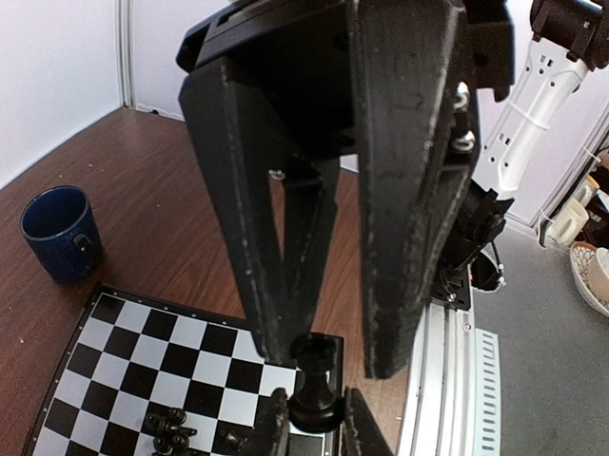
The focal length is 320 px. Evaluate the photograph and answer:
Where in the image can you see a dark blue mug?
(58, 231)

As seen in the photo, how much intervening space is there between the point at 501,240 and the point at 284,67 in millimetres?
593

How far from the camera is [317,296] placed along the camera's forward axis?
101 millimetres

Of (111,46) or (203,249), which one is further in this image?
(111,46)

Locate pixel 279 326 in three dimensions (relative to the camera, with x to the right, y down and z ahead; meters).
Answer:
(-0.009, 0.023, 0.080)

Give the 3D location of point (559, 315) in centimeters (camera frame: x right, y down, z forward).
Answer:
(42.4, 13.5, 42.8)

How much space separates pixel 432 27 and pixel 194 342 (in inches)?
12.29

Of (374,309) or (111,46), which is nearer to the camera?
(374,309)

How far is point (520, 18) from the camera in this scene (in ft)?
1.221

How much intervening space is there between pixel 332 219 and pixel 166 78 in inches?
28.09

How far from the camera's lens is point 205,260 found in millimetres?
381

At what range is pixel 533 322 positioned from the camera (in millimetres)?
407

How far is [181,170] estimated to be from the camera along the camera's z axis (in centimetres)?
49.5

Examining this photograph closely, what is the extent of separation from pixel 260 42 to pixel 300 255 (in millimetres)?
62

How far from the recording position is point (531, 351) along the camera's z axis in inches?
14.48

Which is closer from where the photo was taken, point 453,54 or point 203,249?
point 453,54

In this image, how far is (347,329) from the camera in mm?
354

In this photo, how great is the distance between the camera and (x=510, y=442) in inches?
10.67
